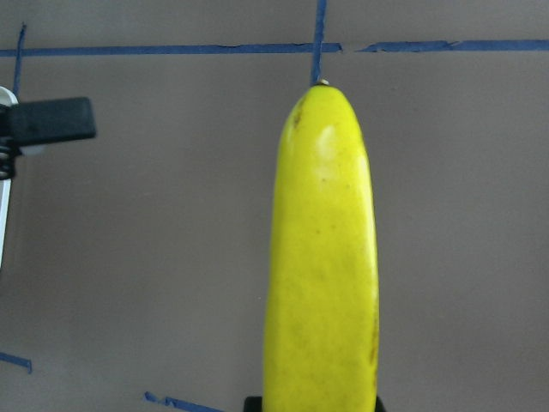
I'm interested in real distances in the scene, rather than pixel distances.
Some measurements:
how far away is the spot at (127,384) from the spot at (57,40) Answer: Approximately 434 mm.
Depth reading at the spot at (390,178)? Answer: Approximately 386 mm.
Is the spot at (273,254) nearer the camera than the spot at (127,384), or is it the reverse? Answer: The spot at (273,254).
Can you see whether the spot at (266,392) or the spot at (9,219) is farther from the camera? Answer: The spot at (9,219).
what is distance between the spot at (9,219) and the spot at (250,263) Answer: Approximately 336 mm.
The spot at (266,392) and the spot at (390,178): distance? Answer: Approximately 308 mm.
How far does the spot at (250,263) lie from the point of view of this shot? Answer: Approximately 423 mm.
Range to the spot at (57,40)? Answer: Approximately 505 mm.
